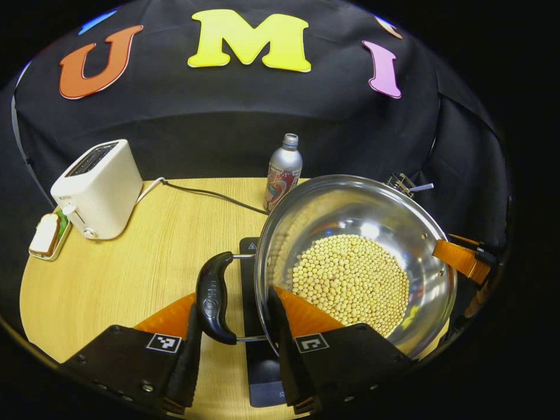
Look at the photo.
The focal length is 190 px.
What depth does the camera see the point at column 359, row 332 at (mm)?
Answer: Approximately 70 mm.
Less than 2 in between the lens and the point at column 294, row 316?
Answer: No.
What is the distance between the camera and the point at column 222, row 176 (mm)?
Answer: Approximately 590 mm.
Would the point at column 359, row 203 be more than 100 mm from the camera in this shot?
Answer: Yes.
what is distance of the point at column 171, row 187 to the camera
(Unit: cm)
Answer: Approximately 43.6 cm.
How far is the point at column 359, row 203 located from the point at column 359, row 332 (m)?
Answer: Approximately 0.190 m.
